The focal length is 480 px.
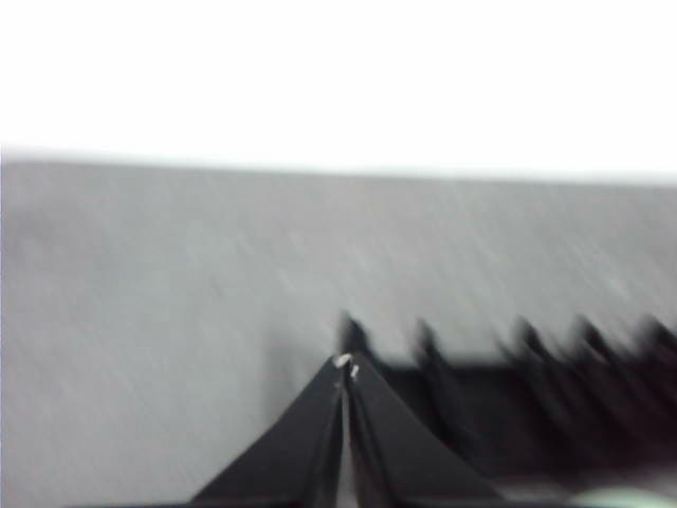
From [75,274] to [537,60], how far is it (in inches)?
26.10

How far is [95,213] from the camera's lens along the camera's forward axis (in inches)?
24.05

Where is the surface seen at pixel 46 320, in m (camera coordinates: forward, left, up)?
(0.475, 0.295, -0.064)

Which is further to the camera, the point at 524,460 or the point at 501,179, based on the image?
the point at 501,179

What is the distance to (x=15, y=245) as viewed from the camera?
0.551 meters

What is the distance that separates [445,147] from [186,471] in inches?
23.53

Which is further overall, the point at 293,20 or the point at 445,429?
the point at 293,20

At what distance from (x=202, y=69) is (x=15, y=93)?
0.844 ft

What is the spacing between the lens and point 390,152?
30.45 inches

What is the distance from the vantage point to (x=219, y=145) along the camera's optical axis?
73.7 centimetres

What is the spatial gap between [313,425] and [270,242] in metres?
0.527

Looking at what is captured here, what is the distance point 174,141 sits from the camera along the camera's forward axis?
727mm

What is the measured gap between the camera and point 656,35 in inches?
26.73

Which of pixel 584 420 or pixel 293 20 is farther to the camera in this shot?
pixel 293 20

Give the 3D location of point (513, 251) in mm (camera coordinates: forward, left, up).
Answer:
(645, -224, 5)

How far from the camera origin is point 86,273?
528mm

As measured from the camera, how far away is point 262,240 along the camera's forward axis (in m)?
0.606

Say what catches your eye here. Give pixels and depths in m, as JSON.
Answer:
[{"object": "rack", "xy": [508, 392], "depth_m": 0.453}]
